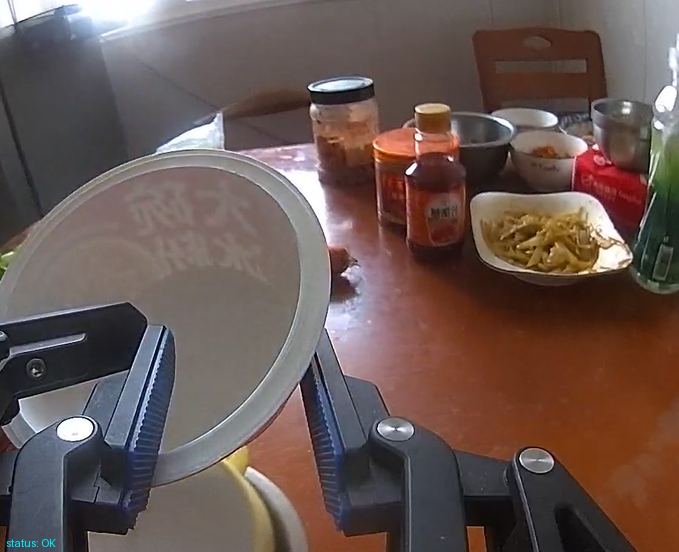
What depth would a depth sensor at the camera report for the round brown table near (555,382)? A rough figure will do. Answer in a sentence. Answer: That's 0.33 meters.
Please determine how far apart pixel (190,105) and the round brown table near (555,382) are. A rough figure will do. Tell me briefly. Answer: 1.39 meters
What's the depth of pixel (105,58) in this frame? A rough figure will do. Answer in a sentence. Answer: The depth is 1.27 meters.
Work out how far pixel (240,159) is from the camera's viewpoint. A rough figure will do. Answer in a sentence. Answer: Its depth is about 0.14 meters.
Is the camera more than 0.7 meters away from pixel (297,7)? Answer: Yes
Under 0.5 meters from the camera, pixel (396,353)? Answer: Yes
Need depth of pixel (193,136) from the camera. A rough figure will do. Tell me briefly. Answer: Looks like 0.63 meters.
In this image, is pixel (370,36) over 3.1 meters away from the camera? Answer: No
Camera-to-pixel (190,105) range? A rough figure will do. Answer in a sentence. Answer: It's 1.39 meters away.
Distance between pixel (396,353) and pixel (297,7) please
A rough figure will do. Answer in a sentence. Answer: I'd say 1.25 meters.
